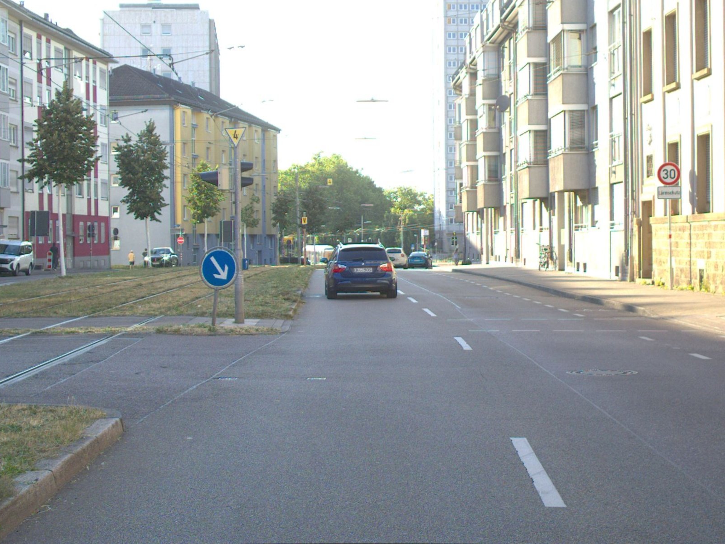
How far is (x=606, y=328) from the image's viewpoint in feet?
87.6

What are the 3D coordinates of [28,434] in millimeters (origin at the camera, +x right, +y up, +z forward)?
(-2333, -1131, 10837)

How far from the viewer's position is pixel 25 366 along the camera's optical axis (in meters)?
17.8

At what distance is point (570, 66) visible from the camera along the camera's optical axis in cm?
5574

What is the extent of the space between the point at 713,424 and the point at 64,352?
32.9ft

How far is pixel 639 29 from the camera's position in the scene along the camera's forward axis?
152ft

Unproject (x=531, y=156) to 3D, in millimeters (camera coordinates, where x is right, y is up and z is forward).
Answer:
(8016, 5439, 73556)

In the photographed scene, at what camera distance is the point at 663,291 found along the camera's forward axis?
127 feet

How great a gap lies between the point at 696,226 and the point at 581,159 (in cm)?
1429

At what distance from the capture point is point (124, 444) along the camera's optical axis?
11.2 metres

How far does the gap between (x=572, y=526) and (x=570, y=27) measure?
156 ft

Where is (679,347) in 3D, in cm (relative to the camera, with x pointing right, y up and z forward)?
(440, -105, 2154)

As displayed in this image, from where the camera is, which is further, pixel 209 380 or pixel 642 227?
pixel 642 227

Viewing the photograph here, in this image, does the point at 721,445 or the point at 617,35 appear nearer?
the point at 721,445

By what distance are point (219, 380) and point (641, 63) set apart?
106 ft

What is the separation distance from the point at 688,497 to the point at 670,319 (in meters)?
20.3

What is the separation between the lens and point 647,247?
45686mm

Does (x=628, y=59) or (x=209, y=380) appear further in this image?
(x=628, y=59)

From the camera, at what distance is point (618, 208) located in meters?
50.3

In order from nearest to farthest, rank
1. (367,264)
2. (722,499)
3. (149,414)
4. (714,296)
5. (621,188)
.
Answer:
(722,499), (149,414), (714,296), (367,264), (621,188)

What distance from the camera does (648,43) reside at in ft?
149

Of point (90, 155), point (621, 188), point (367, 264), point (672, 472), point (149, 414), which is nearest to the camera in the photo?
point (672, 472)

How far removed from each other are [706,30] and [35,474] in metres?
31.9
